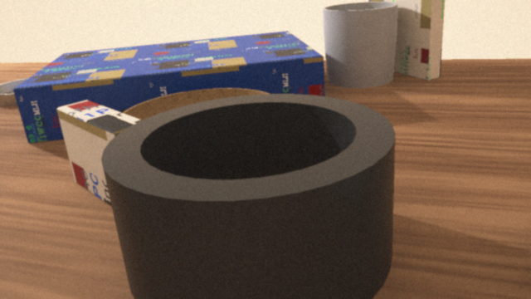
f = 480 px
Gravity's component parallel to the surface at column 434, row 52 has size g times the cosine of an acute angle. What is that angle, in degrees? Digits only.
0
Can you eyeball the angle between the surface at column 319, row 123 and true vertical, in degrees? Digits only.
0
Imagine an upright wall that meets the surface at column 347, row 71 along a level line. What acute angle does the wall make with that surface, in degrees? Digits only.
5
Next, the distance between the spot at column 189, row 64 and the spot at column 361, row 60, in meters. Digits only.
0.137
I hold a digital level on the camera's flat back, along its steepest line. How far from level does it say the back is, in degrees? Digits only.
68
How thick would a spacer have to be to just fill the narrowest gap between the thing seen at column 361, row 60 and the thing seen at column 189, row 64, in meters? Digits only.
0.019
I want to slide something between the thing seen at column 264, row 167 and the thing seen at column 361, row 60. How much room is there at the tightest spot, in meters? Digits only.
0.182
